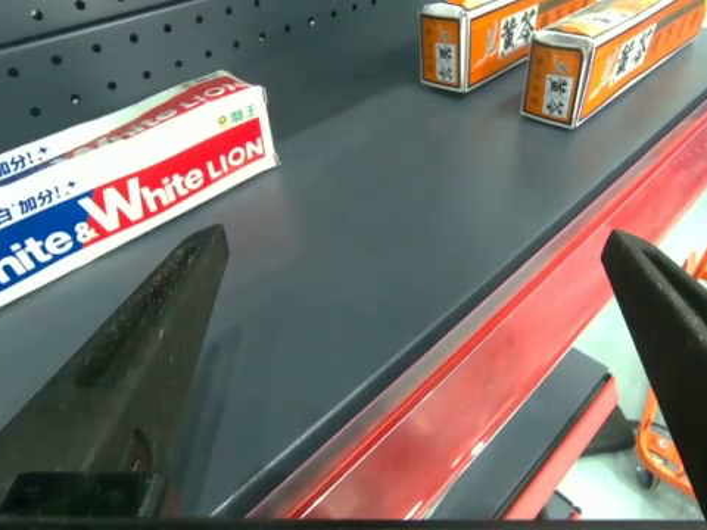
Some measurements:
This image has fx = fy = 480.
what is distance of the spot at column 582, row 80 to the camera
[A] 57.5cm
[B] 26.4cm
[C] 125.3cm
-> B
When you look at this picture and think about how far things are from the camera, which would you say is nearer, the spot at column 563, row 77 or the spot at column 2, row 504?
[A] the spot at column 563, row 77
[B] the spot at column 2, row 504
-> B
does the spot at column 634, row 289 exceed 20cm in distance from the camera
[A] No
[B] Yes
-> A
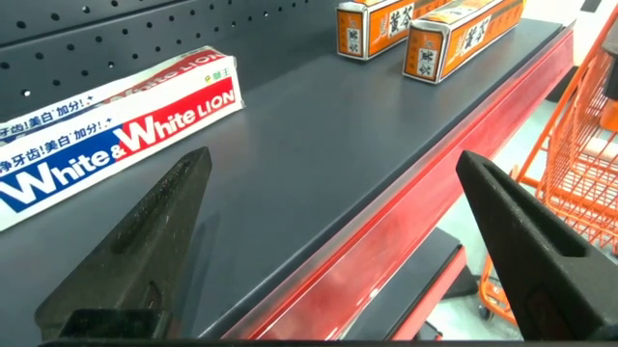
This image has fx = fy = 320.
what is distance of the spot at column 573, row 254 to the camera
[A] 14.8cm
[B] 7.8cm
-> B
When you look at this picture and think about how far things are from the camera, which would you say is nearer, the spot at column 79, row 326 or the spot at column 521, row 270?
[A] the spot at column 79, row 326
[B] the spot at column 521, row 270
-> A
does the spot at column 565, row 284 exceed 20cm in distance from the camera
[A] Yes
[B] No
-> B
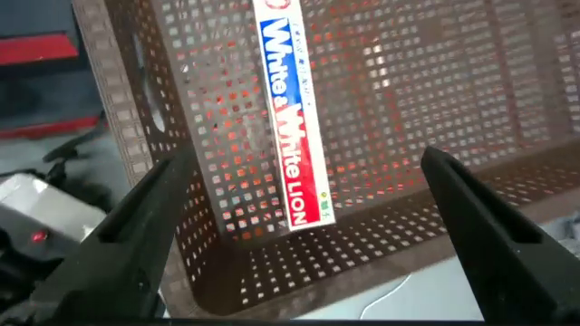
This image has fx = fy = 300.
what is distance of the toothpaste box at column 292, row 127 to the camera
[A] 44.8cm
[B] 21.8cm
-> B
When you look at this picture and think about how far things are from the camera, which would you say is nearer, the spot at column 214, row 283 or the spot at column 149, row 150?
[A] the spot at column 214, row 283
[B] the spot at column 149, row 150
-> B
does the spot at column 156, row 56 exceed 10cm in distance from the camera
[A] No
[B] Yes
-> B
